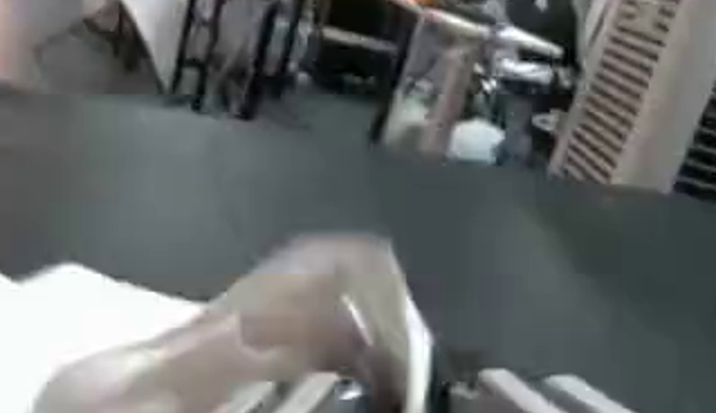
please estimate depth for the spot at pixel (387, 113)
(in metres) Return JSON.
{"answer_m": 2.691}

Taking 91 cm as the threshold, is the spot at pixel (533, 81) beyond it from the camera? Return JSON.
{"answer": true}

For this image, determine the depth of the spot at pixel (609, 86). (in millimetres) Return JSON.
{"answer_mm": 1626}

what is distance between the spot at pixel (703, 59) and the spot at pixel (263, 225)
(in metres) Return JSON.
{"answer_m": 1.153}

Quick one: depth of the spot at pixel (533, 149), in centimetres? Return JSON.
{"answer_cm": 355.5}

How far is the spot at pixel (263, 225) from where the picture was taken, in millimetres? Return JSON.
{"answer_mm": 471}

